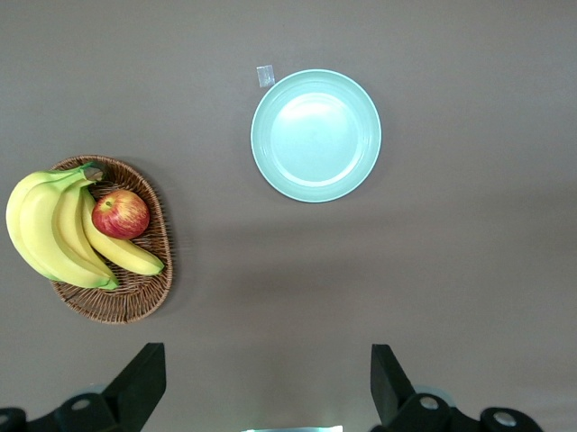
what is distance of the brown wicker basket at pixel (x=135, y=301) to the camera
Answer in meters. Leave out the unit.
0.591
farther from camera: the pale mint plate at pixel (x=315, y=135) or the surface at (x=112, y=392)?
pale mint plate at pixel (x=315, y=135)
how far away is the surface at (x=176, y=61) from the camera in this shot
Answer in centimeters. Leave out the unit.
52.4
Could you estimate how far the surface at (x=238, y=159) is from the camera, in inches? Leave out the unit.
21.9
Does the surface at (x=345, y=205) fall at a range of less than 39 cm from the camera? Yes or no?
No
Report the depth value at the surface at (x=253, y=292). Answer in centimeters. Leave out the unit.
60.2
